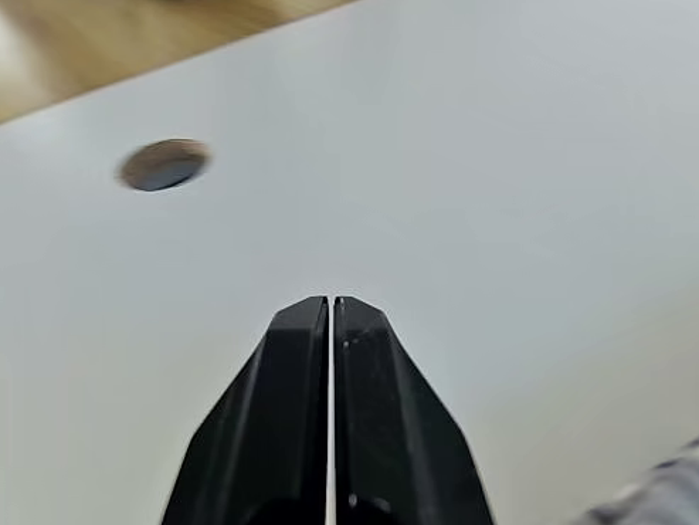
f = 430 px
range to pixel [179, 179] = 25.1 centimetres.
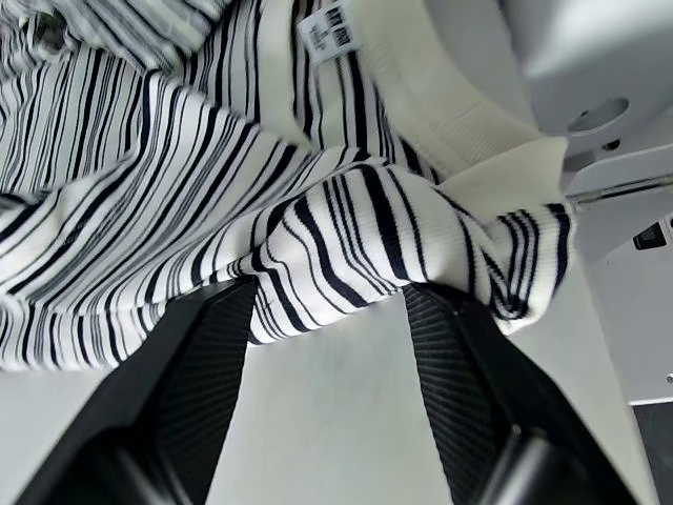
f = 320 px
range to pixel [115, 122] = 17.8 centimetres.
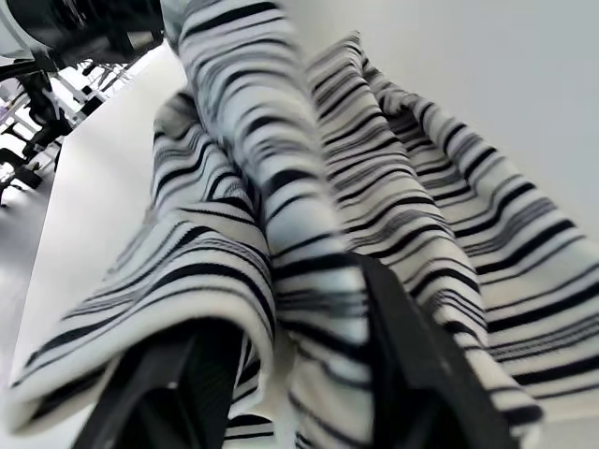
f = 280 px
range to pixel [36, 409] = 6.1 centimetres.
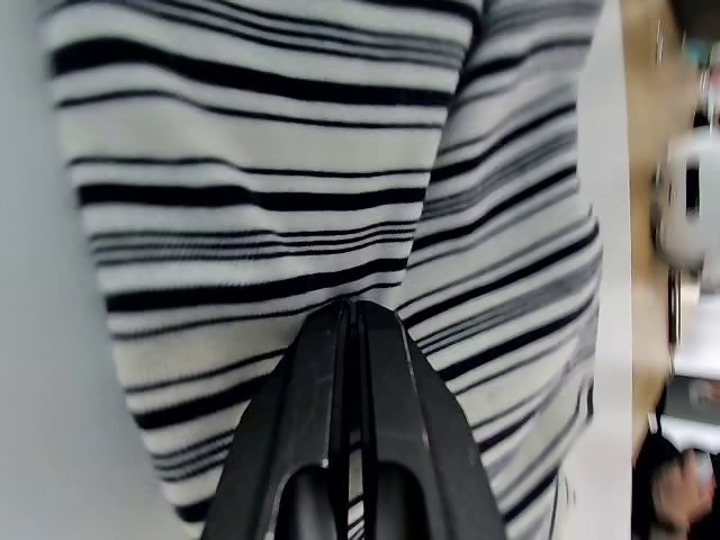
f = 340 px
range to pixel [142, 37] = 6.8 centimetres.
